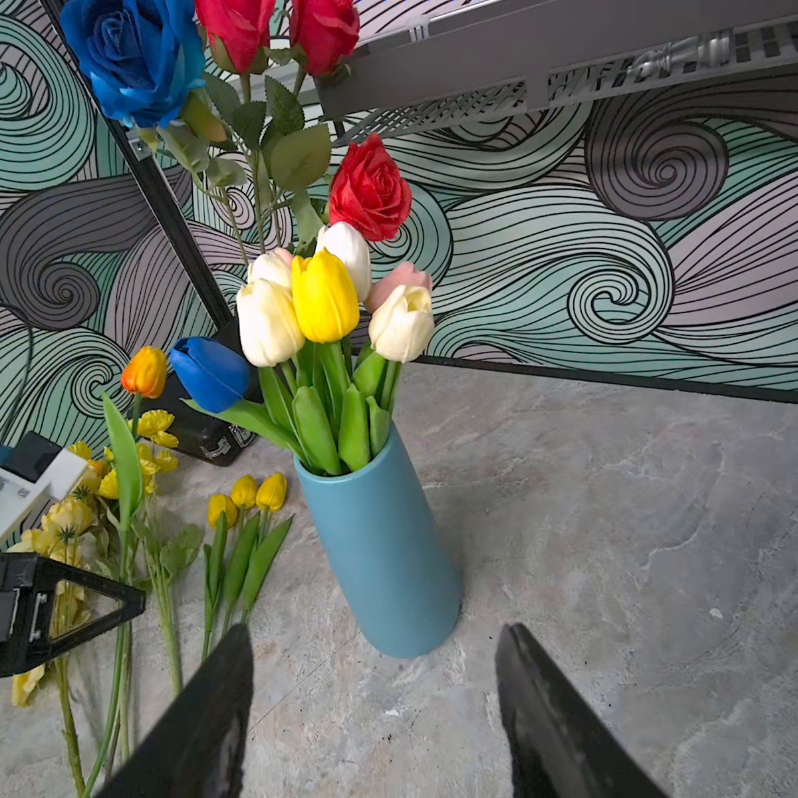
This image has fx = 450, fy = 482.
Suppose the yellow bloom located at (272, 494) is moved to where the white tulip located at (400, 328) now sits. Which way does it go in the image, left or right?
Options: right | left
Answer: right
At a constant speed, which of the yellow bloom located at (272, 494) or the white tulip located at (400, 328) would the camera reach later if heading straight for it?
Options: the white tulip | the yellow bloom
Answer: the yellow bloom
If a laser dot intended for the blue vase located at (396, 572) fell on the yellow bloom located at (272, 494), would the dot be off to the left or right of where it should be?
Options: right | left
Answer: left
Would the lens need a shorter focus distance for the yellow bloom located at (272, 494) than for the yellow tulip located at (325, 300)?
Options: yes | no
Answer: no
